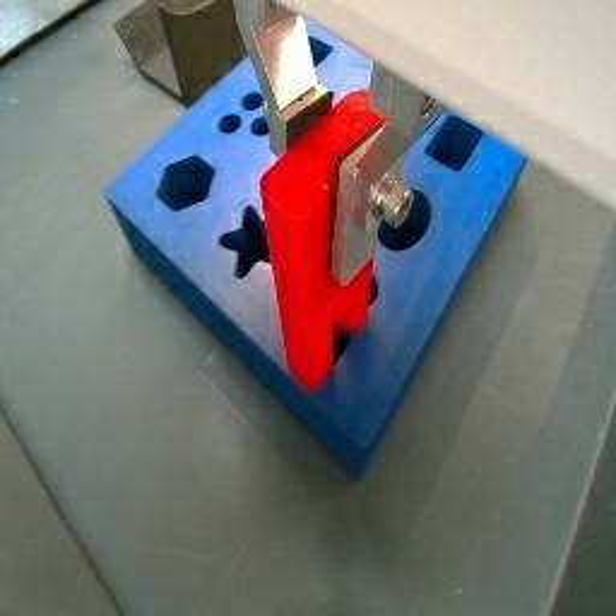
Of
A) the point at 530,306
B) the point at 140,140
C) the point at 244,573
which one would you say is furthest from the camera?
the point at 140,140

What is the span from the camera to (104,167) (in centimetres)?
35.8

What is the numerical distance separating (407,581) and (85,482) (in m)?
0.199

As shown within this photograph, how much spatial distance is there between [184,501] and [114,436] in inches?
2.39

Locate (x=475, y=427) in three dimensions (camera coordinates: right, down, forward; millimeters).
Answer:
(110, 55, 237)

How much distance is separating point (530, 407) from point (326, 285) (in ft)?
0.561

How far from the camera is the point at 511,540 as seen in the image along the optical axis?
0.210 meters

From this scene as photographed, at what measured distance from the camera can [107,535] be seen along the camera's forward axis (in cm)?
22.2

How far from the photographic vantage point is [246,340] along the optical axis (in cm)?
22.3

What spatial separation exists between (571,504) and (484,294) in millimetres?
113

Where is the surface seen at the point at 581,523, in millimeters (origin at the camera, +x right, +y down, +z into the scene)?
(159, 90, 211)

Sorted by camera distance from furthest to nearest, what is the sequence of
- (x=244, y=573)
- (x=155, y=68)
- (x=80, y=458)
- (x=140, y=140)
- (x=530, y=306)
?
(x=155, y=68), (x=140, y=140), (x=530, y=306), (x=80, y=458), (x=244, y=573)

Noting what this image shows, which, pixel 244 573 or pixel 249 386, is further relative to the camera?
pixel 249 386

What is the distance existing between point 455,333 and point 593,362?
89mm

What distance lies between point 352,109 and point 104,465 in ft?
0.719

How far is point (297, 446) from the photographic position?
238 millimetres

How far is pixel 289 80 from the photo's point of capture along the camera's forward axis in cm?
13.2

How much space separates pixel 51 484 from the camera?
237 mm

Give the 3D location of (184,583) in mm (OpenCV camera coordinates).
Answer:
(-65, 115, 210)

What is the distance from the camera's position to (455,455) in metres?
0.231

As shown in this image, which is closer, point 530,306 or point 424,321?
point 424,321

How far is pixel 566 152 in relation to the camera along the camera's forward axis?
6.1cm
